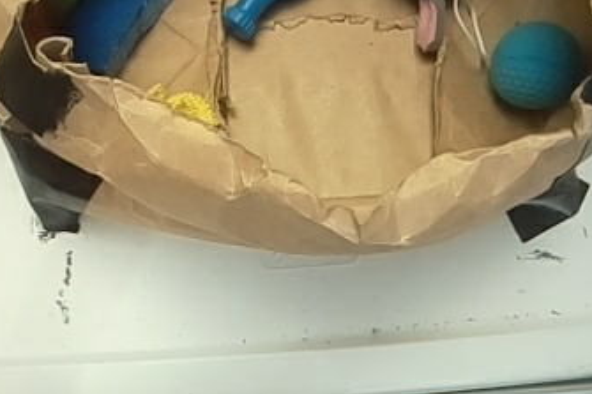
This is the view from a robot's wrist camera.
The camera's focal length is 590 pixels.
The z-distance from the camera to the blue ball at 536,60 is ten inches.
